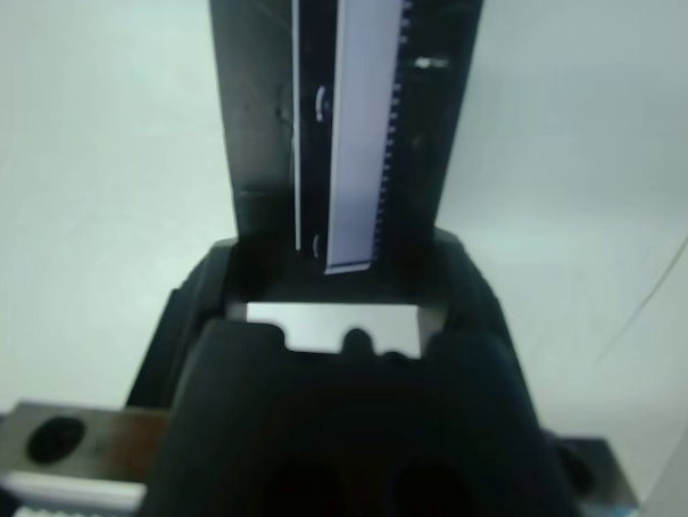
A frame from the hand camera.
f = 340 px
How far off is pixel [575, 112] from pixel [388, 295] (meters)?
Approximately 0.149 meters.

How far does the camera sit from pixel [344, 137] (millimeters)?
Approximately 83 millimeters.

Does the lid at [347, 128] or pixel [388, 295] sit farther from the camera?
Pixel [388, 295].

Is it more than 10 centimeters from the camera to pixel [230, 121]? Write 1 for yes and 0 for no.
0

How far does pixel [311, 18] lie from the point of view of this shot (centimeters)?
Approximately 7.1 centimeters.

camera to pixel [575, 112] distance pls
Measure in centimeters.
Approximately 17.3 centimeters.

